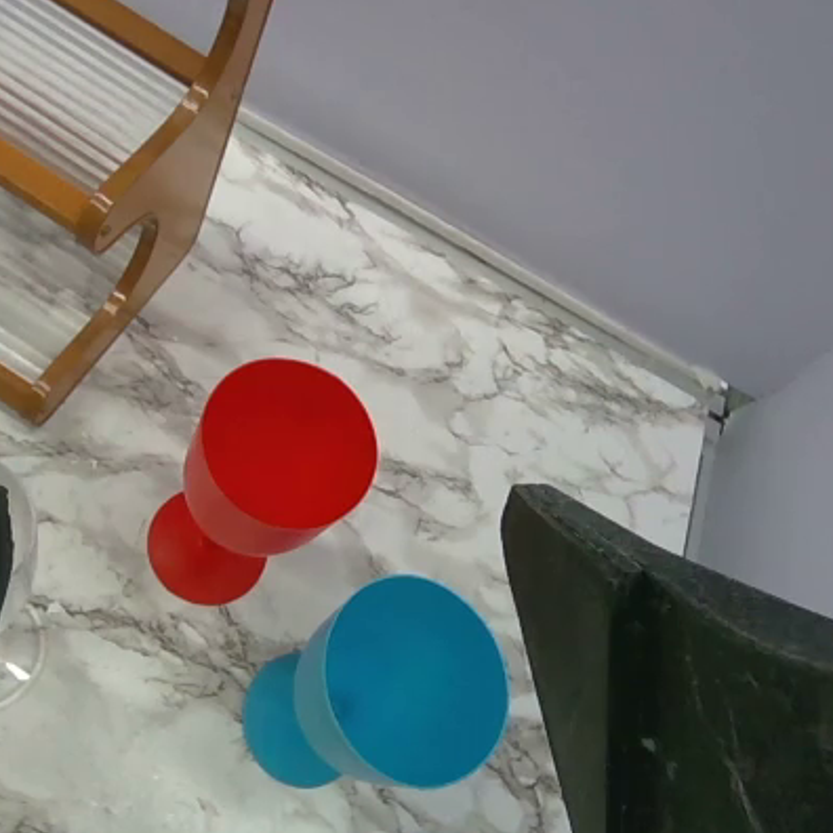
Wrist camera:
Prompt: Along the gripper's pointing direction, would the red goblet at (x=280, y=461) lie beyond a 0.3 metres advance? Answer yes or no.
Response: no

